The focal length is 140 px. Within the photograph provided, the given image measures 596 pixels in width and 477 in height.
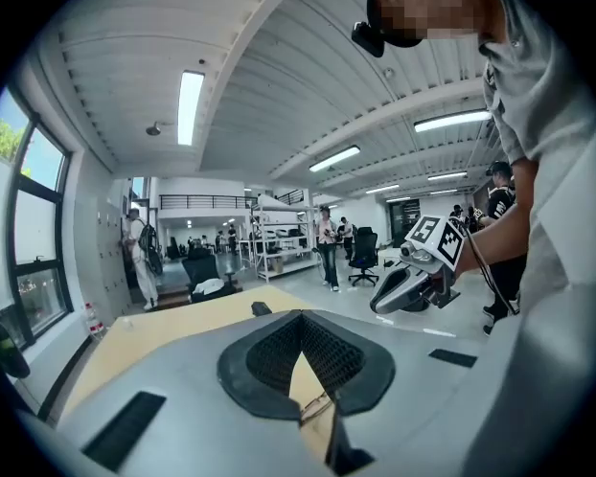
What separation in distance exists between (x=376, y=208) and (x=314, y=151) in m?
3.290

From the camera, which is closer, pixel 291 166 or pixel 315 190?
pixel 291 166

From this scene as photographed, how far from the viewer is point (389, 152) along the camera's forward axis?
2.709 meters

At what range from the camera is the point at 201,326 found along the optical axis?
0.505 metres

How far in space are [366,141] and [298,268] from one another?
10.999 feet

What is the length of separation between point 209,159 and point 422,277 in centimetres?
355.5

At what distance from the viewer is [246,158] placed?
2818 millimetres

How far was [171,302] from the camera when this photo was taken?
5.959 ft

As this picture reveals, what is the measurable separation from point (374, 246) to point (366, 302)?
3.848 ft

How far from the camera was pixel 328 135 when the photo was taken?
2.242 meters

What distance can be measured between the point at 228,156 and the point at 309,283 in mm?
3204

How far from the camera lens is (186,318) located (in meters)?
0.548

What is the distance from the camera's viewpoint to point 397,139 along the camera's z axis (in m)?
2.180

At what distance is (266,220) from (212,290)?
204.9 cm

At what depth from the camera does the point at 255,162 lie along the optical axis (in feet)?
9.942

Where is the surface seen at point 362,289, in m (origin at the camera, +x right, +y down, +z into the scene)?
(1.196, 0.949, 2.461)

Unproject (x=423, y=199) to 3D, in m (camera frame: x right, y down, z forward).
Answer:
(4.629, -1.448, 4.289)

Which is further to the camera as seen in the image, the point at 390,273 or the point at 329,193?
the point at 329,193

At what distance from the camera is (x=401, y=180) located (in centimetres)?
418.9

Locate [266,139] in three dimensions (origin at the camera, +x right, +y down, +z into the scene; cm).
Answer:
(-55.3, -177.2, 225.7)

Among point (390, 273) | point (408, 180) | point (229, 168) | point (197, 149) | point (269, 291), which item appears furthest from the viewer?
point (408, 180)

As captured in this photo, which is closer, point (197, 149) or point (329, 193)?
point (197, 149)

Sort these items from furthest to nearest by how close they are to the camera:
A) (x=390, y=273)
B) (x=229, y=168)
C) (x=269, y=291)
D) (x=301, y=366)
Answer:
(x=229, y=168) > (x=269, y=291) > (x=301, y=366) > (x=390, y=273)
